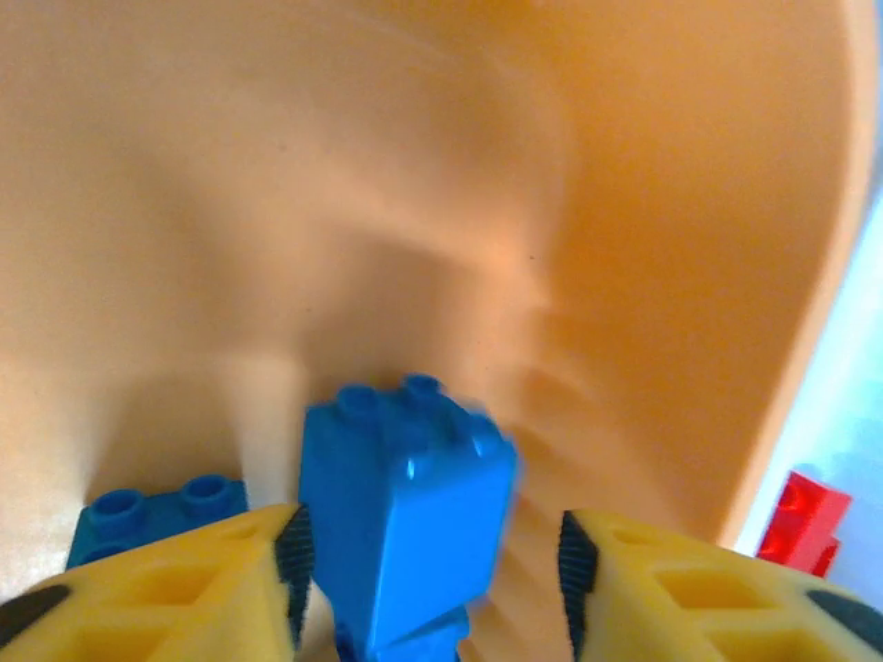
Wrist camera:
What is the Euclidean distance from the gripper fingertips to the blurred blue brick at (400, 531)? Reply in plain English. The distance from the fingertips to the blurred blue brick at (400, 531) is 0.8 cm.
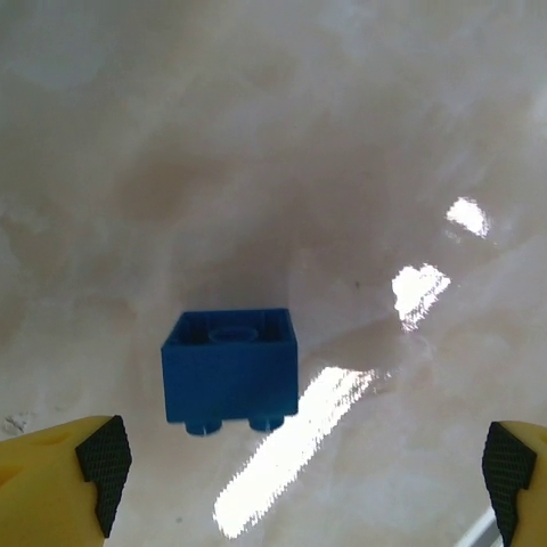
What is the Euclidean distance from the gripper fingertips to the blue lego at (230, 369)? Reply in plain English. The distance from the fingertips to the blue lego at (230, 369) is 2.4 cm.
